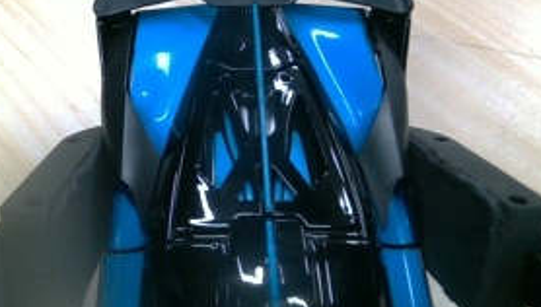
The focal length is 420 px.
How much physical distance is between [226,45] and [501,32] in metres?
0.09

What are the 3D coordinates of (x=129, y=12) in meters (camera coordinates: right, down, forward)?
(-0.028, -0.028, 0.079)

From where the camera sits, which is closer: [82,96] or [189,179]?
[189,179]

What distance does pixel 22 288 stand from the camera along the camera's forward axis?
0.06 m

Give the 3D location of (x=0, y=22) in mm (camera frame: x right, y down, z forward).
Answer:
(-84, -41, 120)

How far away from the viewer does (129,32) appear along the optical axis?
7.9 cm

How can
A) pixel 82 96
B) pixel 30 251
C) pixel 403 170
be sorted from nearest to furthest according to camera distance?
1. pixel 30 251
2. pixel 403 170
3. pixel 82 96

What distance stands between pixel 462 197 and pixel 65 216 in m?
0.07

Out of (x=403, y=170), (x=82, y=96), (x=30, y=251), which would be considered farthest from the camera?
(x=82, y=96)

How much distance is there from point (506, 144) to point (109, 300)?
0.350 feet

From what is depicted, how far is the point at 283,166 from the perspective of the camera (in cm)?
7.7

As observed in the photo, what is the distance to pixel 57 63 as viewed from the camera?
11.7 centimetres

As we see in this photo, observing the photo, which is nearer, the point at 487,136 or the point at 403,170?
the point at 403,170

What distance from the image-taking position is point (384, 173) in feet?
0.26

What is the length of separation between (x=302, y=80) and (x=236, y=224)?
1.15 inches

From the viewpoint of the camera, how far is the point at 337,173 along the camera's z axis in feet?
0.26

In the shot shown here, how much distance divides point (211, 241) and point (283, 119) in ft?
0.08

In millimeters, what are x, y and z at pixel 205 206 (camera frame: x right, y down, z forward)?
(-12, 9, 75)

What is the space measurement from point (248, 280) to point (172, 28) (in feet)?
0.16

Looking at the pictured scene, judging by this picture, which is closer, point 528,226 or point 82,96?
point 528,226

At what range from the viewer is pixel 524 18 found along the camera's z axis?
13.5 centimetres

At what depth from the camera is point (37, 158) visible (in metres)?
0.11

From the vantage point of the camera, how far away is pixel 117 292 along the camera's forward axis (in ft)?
0.23
